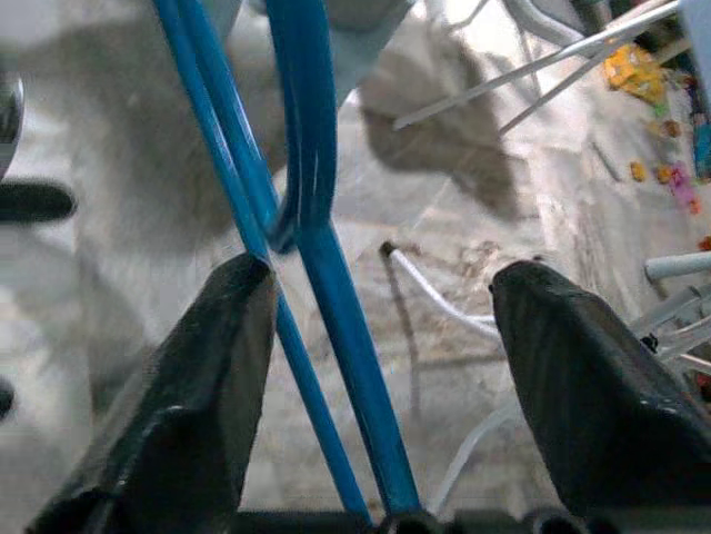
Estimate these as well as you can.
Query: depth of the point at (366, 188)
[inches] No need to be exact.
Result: ~41 inches.
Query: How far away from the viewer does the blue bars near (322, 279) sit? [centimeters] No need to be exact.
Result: ~11 centimeters.
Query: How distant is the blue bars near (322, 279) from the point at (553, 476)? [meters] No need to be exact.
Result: ~0.06 meters.
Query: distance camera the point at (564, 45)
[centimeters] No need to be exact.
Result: ~94 centimeters.
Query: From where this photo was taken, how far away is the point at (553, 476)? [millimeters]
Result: ~77 millimeters.
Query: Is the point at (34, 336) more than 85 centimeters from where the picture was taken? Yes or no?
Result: No.
